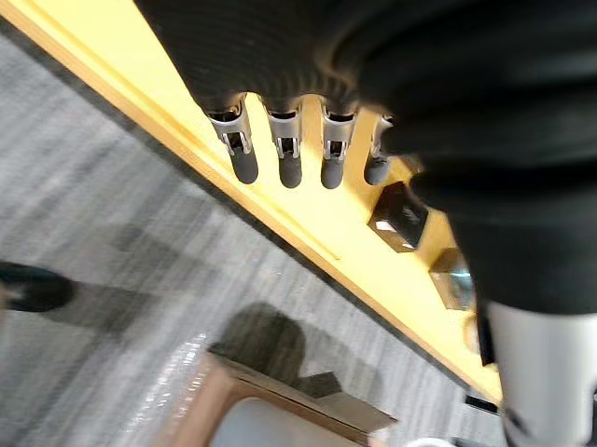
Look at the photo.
- camera to the spot at 112,284 distance pls
Reply in plain English.
- The spot at 112,284 sits about 0.468 m away.
- Report the point-to-point distance between the spot at 419,325 and the spot at 129,155. Reply in plain English.
- I get 0.642 m.
- Camera distance of the spot at 419,325? Reply in plain English.
- The depth is 0.585 m.
